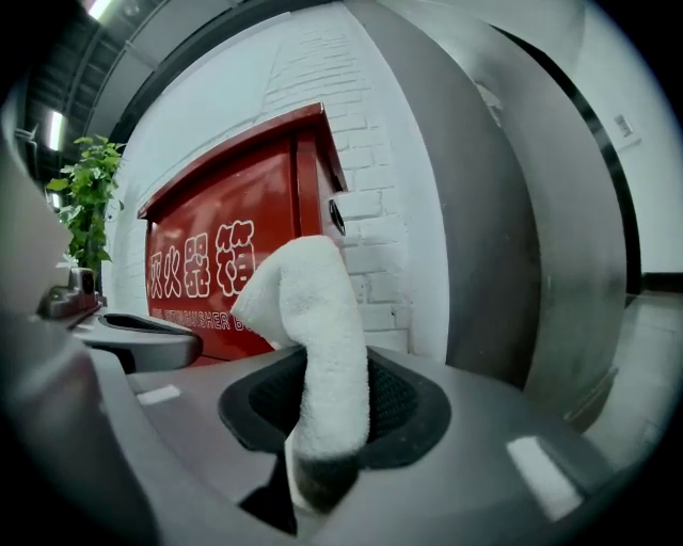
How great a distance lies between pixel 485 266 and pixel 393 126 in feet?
1.31

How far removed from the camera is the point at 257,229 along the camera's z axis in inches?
5.07

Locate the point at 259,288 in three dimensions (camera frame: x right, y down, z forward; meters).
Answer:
(-0.054, 0.014, 0.099)

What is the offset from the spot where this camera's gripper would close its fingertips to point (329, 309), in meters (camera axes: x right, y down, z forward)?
(0.001, -0.031, -0.024)

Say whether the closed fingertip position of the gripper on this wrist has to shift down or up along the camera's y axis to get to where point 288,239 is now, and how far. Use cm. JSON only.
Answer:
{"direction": "up", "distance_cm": 7.5}

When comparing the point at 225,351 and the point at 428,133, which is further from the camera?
the point at 428,133

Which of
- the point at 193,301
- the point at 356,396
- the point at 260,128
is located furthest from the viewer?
the point at 193,301

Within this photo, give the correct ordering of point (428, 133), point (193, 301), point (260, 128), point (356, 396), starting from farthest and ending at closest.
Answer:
point (428, 133), point (193, 301), point (260, 128), point (356, 396)

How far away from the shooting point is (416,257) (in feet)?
1.07

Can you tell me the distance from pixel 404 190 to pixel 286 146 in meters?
0.29

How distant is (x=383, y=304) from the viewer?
13.35 inches

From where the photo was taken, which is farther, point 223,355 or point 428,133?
point 428,133

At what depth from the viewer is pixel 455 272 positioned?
25.7 centimetres

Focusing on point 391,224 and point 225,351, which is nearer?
point 225,351

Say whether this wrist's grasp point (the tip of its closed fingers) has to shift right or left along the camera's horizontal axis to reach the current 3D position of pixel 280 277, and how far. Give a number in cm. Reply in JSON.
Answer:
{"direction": "left", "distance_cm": 3.1}

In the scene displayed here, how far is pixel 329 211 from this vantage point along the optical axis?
15.8 cm

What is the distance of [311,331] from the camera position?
8.0 cm

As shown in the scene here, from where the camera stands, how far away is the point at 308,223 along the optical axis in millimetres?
123

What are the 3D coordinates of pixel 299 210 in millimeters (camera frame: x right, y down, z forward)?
(-34, -46, 124)

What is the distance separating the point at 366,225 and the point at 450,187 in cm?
18.3

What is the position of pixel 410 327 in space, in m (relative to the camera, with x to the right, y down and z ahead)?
(0.152, 0.134, 0.325)

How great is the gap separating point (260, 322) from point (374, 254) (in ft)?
0.92

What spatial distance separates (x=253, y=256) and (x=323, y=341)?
97 mm

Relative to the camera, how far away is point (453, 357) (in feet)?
0.84

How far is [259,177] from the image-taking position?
131 mm

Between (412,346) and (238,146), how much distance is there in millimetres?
444

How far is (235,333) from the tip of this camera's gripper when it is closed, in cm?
9.7
